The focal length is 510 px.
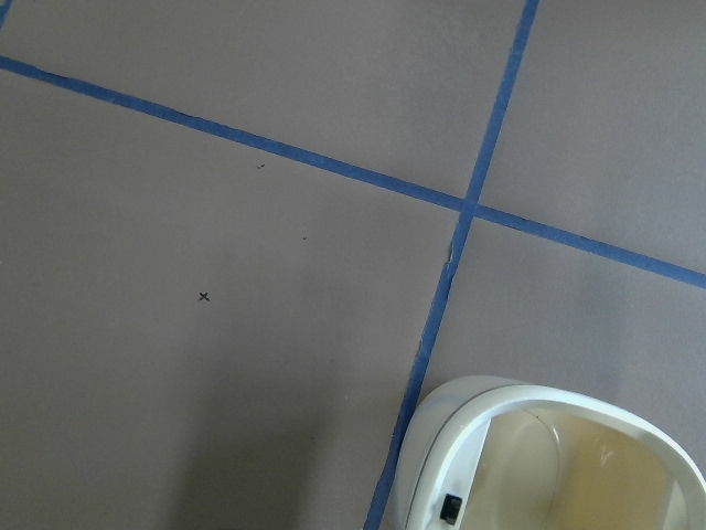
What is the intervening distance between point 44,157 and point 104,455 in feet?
0.76

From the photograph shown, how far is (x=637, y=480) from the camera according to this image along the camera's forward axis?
10.89 inches

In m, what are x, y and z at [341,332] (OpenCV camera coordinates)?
(-0.010, 0.051, 0.376)

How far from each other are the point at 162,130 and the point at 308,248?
5.81 inches

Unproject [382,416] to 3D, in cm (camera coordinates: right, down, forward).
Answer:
(2.0, 11.1, 36.9)

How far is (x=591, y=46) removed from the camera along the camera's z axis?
15.94 inches

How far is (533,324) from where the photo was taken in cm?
37.7

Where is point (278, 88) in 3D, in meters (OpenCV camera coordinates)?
(-0.060, -0.137, 0.401)

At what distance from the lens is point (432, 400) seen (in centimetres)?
33.8

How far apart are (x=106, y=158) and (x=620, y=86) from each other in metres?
0.41

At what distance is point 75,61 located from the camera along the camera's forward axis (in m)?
0.41

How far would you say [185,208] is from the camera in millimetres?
389

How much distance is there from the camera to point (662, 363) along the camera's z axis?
0.37 meters

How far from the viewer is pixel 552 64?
1.322 feet

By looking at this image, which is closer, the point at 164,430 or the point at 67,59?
the point at 164,430

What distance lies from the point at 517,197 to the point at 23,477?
0.42 m

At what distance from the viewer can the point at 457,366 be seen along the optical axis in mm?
373

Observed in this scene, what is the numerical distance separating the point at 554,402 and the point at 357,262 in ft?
0.61

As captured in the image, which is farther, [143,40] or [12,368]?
[143,40]

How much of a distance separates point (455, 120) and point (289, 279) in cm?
17.8

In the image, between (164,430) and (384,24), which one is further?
(384,24)
